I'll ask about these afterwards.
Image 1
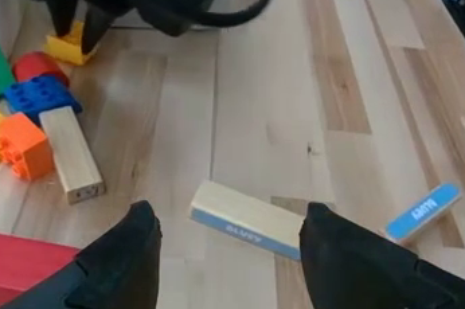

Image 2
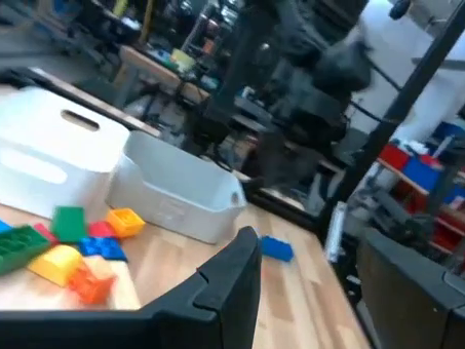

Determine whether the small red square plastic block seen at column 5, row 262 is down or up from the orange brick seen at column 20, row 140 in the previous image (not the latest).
down
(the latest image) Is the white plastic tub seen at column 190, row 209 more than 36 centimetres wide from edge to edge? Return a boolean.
false
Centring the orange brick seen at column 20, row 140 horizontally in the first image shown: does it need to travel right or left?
right
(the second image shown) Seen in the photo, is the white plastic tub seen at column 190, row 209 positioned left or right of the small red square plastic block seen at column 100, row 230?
right
